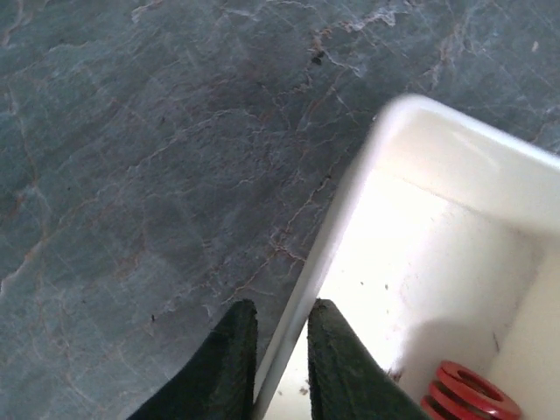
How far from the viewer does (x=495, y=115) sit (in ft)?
0.490

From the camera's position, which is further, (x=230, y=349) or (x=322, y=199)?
(x=322, y=199)

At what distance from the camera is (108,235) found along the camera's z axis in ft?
0.509

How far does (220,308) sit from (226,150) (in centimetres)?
7.1

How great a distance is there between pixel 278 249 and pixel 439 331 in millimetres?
82

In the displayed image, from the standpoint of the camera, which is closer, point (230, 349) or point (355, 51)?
point (230, 349)

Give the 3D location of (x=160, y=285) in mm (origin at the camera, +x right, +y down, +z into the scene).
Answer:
(-57, 33, 156)

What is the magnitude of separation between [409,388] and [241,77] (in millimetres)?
159

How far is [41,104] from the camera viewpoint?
0.153 m

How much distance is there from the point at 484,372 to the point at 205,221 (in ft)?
0.476

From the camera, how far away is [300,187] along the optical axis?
0.153 m

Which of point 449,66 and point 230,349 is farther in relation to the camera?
point 449,66

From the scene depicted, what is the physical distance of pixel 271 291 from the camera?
155 millimetres

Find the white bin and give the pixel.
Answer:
[455, 165]

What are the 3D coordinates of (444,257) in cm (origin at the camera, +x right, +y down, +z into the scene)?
(7.1, 2.0, 15.2)

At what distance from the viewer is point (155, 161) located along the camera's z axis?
153mm

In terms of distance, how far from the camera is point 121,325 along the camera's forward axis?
0.157 meters

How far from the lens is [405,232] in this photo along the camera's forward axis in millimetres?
151

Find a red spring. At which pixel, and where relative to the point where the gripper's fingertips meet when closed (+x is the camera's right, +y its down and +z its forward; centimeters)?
(468, 394), offset (7.2, 3.8, 3.8)
